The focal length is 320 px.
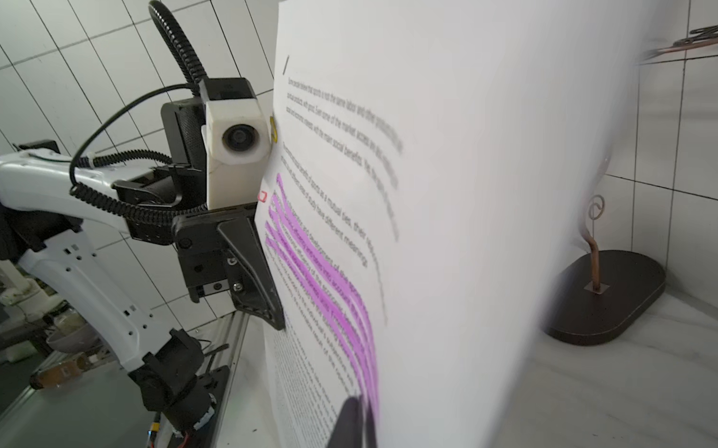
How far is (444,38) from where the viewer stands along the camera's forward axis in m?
0.055

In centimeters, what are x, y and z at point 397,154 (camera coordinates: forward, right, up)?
(7.0, 0.8, 1.4)

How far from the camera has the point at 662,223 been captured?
0.464 m

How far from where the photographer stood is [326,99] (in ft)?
0.370

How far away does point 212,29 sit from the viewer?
2.101ft

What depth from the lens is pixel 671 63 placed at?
396 millimetres

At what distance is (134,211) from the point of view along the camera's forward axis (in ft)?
1.038

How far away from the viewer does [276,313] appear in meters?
0.184

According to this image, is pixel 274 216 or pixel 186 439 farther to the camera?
pixel 186 439

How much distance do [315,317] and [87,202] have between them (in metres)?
0.330

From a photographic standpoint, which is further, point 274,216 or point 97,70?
point 97,70

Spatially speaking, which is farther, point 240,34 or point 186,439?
point 240,34

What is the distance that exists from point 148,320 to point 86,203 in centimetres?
20.0

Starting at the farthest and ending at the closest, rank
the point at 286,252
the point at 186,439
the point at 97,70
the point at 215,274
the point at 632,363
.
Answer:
the point at 97,70 > the point at 186,439 > the point at 632,363 > the point at 215,274 > the point at 286,252

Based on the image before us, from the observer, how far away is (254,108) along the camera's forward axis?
0.624 ft

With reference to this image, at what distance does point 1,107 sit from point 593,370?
1.055 meters

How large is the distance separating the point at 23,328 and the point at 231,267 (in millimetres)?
1385

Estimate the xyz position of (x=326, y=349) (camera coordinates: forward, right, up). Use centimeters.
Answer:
(12.2, -1.2, -4.5)

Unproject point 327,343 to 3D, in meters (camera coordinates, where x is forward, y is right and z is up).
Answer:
(0.122, -0.012, -0.043)

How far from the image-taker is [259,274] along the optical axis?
199 mm

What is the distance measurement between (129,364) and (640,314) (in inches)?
28.31

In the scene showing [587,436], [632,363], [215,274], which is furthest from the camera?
[632,363]

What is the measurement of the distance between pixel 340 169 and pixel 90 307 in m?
0.484
